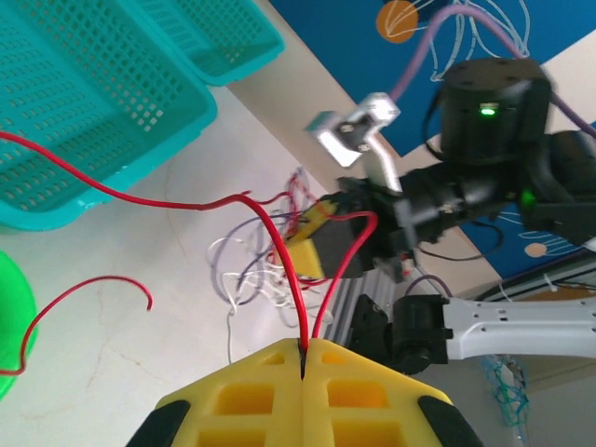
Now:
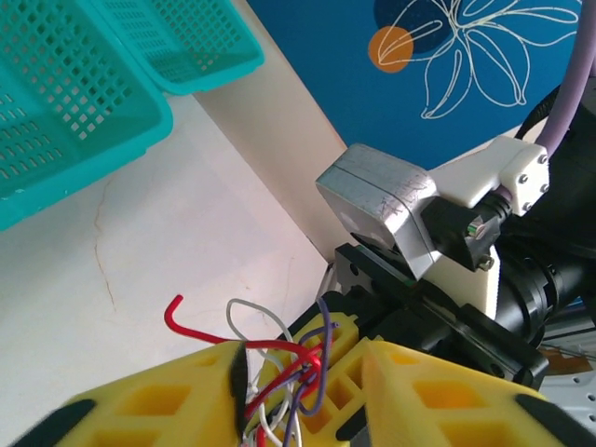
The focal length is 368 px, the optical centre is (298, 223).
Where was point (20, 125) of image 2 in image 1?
[101, 125]
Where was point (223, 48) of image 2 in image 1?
[248, 41]
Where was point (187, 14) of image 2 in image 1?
[213, 14]
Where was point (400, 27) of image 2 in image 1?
[404, 0]
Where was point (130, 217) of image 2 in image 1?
[189, 191]
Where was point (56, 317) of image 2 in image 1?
[147, 267]
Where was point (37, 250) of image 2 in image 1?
[127, 218]
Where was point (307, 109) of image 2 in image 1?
[327, 86]
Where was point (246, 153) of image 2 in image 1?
[276, 132]
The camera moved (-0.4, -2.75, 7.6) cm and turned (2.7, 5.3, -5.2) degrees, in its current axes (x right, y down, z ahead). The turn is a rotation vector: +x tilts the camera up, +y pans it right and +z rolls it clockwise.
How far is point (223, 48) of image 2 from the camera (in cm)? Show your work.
Match in image 1: (248, 41)
Lens distortion: small
Corrected for the turn = (248, 41) rotated by (-2.7, -5.3, 5.2) degrees = (230, 54)
Shift in x = 230 - 223 = 7 px, too small to triangulate
Depth ≈ 54.4 cm
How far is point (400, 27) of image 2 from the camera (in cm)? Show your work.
Match in image 1: (404, 0)
Lens distortion: small
Corrected for the turn = (404, 0) rotated by (-2.7, -5.3, 5.2) degrees = (384, 36)
Shift in x = 384 - 400 = -16 px
Pixels from centre = 384 - 298 = 86 px
Depth = (focal length * move right - pixels from centre * move ahead) / shift = (368 * (-0.4) - 86 * 7.6) / (-16) = (-147.2 - 653.6) / (-16) = -800.8 / (-16) = 50.0 cm
